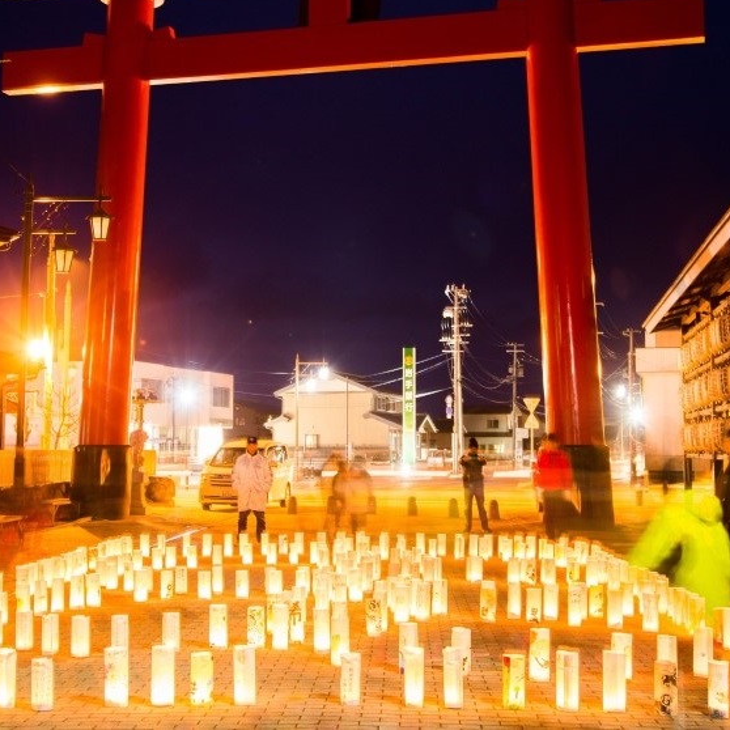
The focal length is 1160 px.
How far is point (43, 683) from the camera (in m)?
6.656
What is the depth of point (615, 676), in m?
6.691
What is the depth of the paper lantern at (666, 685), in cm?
669.5
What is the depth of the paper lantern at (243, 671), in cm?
675.4
